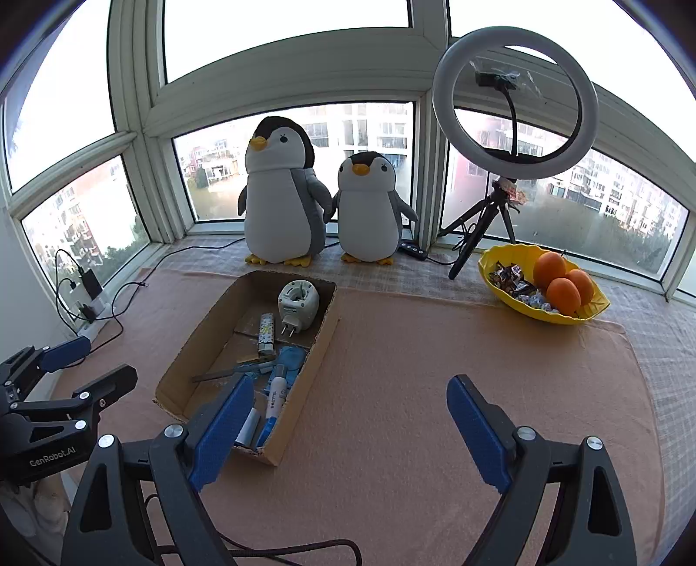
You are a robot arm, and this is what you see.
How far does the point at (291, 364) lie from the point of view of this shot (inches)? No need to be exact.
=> about 13 inches
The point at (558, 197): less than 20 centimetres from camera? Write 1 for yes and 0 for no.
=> 0
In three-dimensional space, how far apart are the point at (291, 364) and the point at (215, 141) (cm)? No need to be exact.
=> about 58 centimetres
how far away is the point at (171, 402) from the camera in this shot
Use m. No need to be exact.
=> about 0.28 metres
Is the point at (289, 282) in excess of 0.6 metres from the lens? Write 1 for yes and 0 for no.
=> 0
